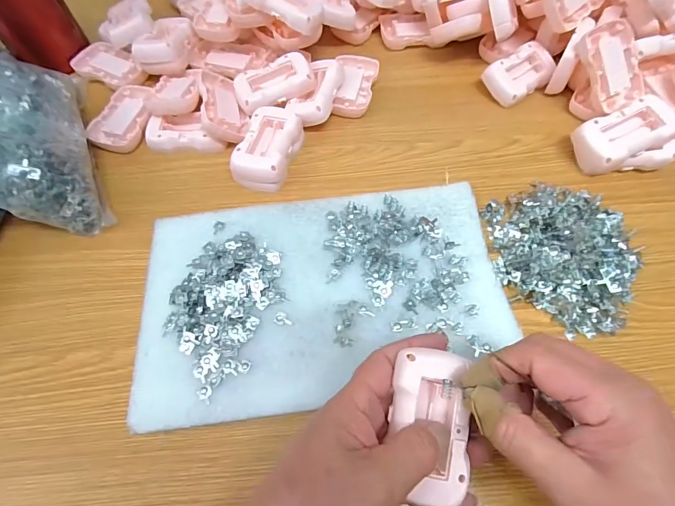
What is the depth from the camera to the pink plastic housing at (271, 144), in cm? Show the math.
Edges: (285, 109), (246, 187)
Physical size parallel to the image plane ≈ 8.9 cm
Size in the image = √((285 − 246)² + (187 − 109)²) = 87 px
Focal length ≈ 370 px
Distance = focal length × physical size / size in the image = 370 × 8.9 / 87 = 37.9 cm
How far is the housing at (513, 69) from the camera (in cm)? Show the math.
Edges: (489, 93), (550, 55)
Physical size parallel to the image plane ≈ 8.4 cm
Size in the image = √((550 − 489)² + (93 − 55)²) = 72 px
Distance = focal length × physical size / size in the image = 370 × 8.4 / 72 = 43.2 cm
